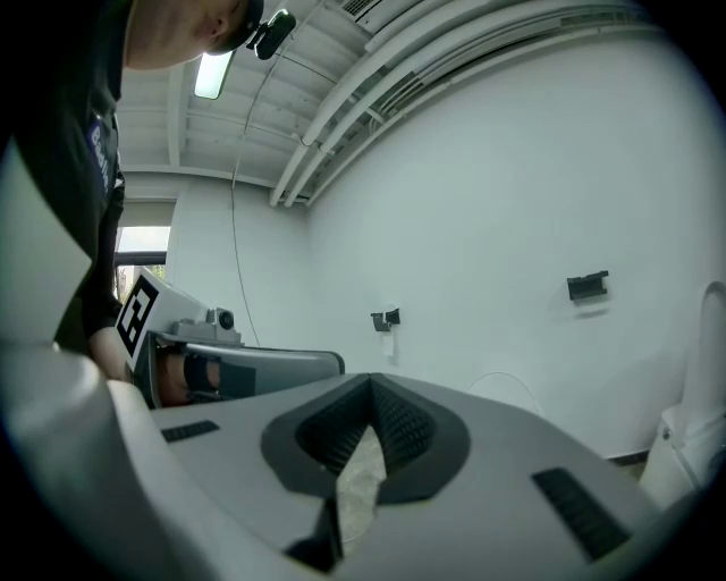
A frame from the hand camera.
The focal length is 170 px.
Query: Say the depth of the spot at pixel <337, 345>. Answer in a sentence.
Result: The picture puts the spot at pixel <337, 345> at a depth of 1.69 m.
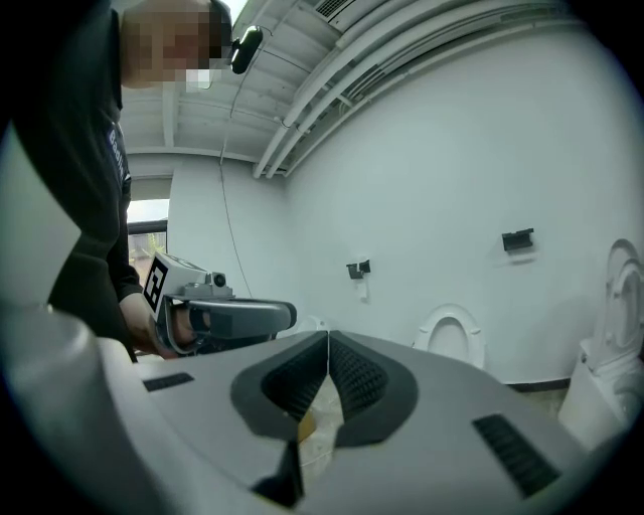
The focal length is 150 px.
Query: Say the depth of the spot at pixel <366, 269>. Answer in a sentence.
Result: The picture puts the spot at pixel <366, 269> at a depth of 1.27 m.
